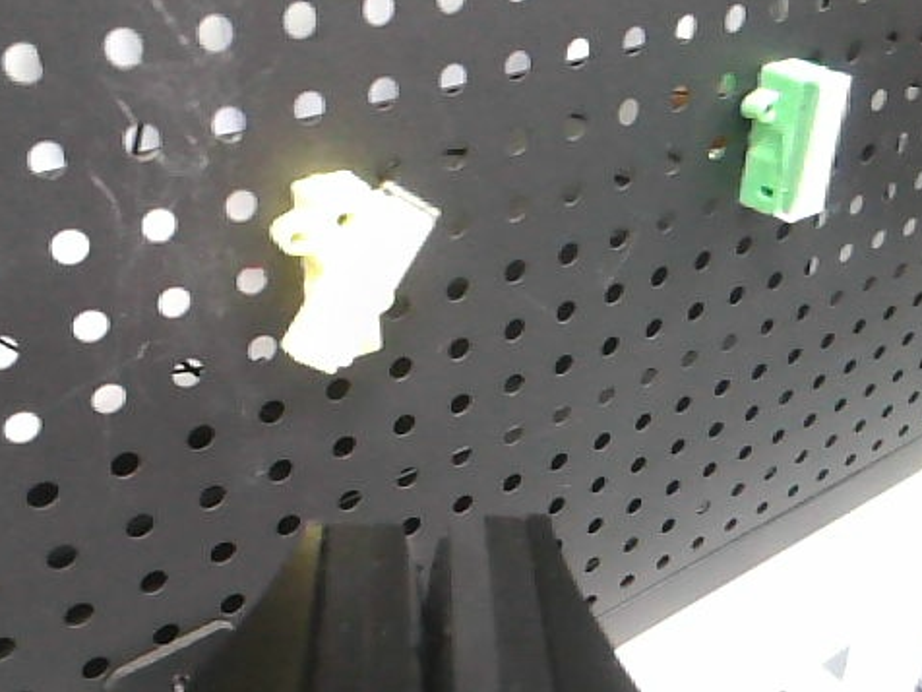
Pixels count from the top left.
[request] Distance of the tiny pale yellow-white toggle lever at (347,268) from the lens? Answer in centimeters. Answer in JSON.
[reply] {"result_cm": 19}
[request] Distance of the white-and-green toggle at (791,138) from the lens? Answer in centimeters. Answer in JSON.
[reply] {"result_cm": 24}
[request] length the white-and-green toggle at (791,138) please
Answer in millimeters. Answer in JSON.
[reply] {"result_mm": 38}
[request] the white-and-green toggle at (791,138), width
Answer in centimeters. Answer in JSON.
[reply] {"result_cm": 2}
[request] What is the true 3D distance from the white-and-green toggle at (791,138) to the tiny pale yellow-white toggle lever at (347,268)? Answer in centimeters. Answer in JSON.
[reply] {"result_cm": 12}
